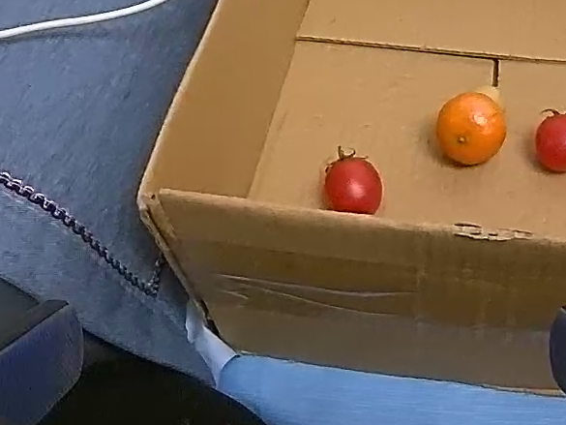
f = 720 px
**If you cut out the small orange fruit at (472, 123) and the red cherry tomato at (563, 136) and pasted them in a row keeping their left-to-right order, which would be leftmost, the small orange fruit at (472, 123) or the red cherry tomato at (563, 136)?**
the small orange fruit

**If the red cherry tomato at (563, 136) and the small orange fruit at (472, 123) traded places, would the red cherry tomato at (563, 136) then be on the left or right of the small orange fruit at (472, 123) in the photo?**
left

